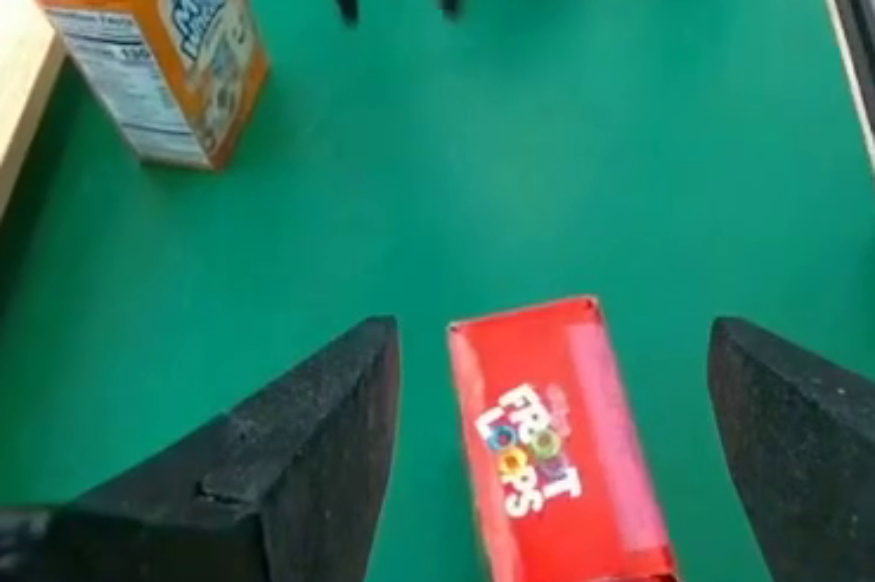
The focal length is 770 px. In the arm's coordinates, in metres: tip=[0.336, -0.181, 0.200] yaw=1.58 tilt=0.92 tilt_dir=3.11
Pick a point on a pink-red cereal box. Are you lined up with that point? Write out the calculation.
Pink-red cereal box: pixel (549, 457)
Spot straight below the gripper: (514, 486)
Offset right in the picture: about 0.008 m
Offset up in the picture: about 0.006 m
Picture right, in the arm's axes = (cos(yaw), sin(yaw)) = (cos(1.58), sin(1.58)) = (-0.009, 1.000)
Picture up, in the arm's axes = (-sin(yaw), cos(yaw)) = (-1.000, -0.009)
Move = offset right * picture right + offset up * picture up = 0.008 * (-0.009, 1.000) + 0.006 * (-1.000, -0.009) = (-0.006, 0.008) m
New position = tip + move = (0.336, -0.181) + (-0.006, 0.008) = (0.330, -0.173) m
Length of the move = sqrt((-0.006)^2 + 0.008^2) = 0.010 m
Lined up (within 0.02 m)? 0.010 < 0.02, so yes
